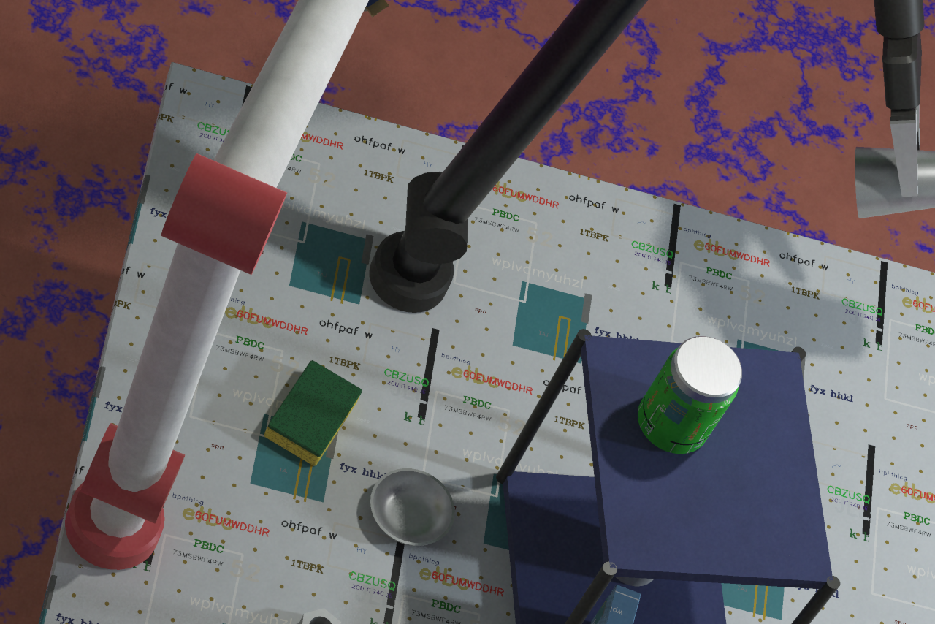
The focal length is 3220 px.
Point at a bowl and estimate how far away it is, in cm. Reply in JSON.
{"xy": [412, 507], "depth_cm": 333.0}
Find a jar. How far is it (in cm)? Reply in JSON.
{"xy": [689, 394], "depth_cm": 302.0}
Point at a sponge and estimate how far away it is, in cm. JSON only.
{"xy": [313, 413], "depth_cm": 333.2}
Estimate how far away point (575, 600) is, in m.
3.310
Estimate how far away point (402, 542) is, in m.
3.285
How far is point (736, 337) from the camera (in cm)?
356.4
